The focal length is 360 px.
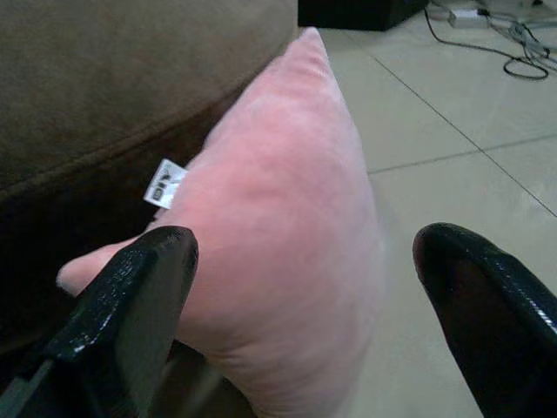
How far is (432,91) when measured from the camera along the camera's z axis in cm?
99.5

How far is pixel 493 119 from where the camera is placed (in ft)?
2.954

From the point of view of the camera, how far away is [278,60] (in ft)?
0.949

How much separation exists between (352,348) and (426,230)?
0.214 metres

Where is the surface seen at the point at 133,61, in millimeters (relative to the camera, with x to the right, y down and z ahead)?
(-95, -95, 231)

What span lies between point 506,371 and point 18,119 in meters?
0.240

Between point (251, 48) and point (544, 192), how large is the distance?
71.4 cm

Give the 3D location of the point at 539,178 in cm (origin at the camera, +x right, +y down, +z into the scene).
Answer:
(55.8, -5.9, 75.2)

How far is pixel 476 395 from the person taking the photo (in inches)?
3.03

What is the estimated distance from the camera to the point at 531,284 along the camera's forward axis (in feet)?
0.218

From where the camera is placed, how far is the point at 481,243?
3.16 inches

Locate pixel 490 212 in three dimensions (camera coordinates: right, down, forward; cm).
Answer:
(40.7, 1.2, 67.7)

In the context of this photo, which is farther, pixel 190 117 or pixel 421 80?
pixel 421 80

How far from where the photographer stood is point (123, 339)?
6.2 cm

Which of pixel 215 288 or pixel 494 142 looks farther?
pixel 494 142

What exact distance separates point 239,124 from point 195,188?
0.203ft

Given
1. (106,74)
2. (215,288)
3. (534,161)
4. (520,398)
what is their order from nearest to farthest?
1. (520,398)
2. (215,288)
3. (106,74)
4. (534,161)

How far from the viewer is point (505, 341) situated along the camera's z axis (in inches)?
2.62

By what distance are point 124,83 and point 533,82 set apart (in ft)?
3.979

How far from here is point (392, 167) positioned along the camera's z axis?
76.5cm

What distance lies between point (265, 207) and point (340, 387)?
18.8 centimetres

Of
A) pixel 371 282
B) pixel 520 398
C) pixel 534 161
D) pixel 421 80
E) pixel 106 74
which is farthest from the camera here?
pixel 421 80

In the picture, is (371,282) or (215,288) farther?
(371,282)
